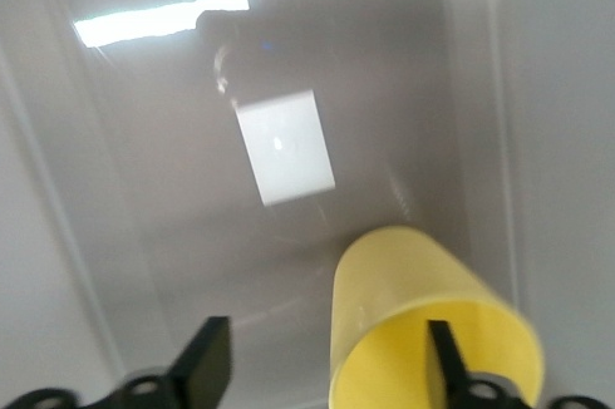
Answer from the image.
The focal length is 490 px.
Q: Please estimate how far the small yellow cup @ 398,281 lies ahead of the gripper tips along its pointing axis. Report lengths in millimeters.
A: about 11 mm
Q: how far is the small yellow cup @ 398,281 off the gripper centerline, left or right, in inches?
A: 1.0 in to the right
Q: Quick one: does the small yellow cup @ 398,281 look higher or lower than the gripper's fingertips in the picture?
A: higher
